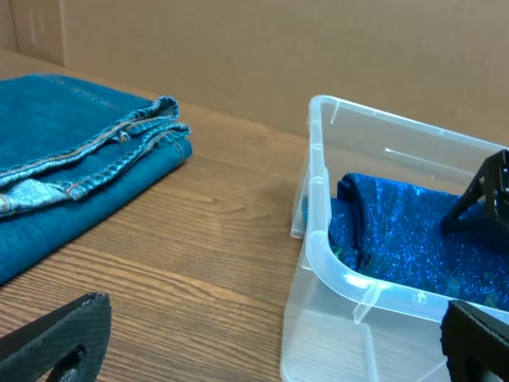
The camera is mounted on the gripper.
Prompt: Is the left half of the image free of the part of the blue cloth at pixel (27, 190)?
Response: no

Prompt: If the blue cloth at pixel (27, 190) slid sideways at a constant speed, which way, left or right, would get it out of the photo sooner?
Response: left

